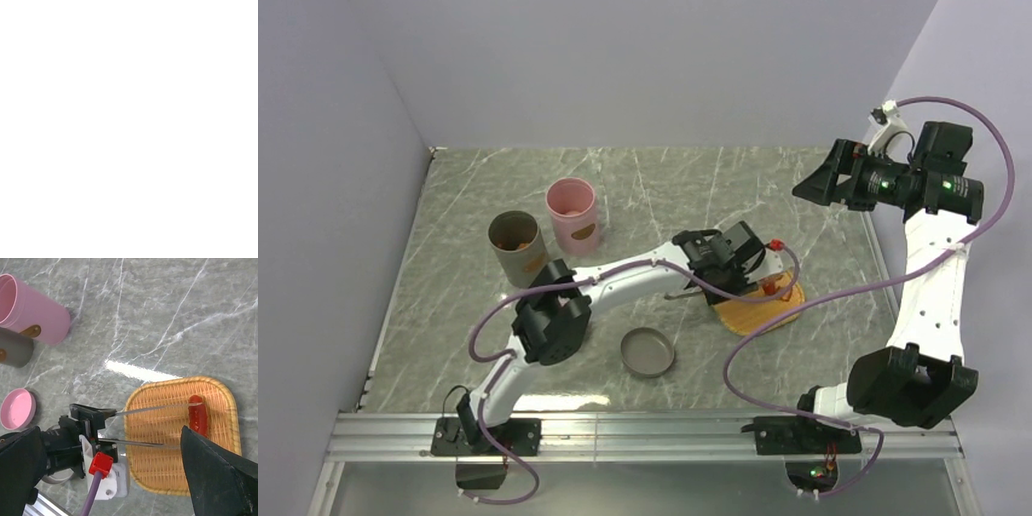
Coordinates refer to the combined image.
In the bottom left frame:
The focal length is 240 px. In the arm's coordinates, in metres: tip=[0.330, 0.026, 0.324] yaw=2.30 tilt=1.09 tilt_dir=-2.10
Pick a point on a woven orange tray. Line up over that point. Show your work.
Woven orange tray: at (169, 469)
Spot straight below the gripper: (209, 433)
Gap right in the image ≈ -0.068 m
Gap up in the image ≈ -0.064 m
Image right, in the arm's axes = (cos(yaw), sin(yaw)) = (cos(2.30), sin(2.30)) = (-0.666, 0.746)
Image up, in the arm's axes = (-sin(yaw), cos(yaw)) = (-0.746, -0.666)
Move = gap right * image right + gap up * image up = -0.068 * (-0.666, 0.746) + (-0.064) * (-0.746, -0.666) = (0.093, -0.008) m
New position = tip + move = (0.330, 0.026) + (0.093, -0.008) = (0.423, 0.018) m
Distance to move = sqrt(0.093^2 + (-0.008)^2) = 0.093 m
Already lined up (within 0.02 m)? 0.093 >= 0.02, so no
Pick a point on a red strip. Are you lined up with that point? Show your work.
Red strip: at (197, 413)
Spot straight below the gripper: (209, 433)
Gap right in the image ≈ -0.010 m
Gap up in the image ≈ 0.032 m
Image right, in the arm's axes = (cos(yaw), sin(yaw)) = (cos(2.30), sin(2.30)) = (-0.666, 0.746)
Image up, in the arm's axes = (-sin(yaw), cos(yaw)) = (-0.746, -0.666)
Move = gap right * image right + gap up * image up = -0.010 * (-0.666, 0.746) + 0.032 * (-0.746, -0.666) = (-0.017, -0.029) m
New position = tip + move = (0.330, 0.026) + (-0.017, -0.029) = (0.313, -0.003) m
Distance to move = sqrt((-0.017)^2 + (-0.029)^2) = 0.034 m
Lined up (within 0.02 m)? 0.034 >= 0.02, so no
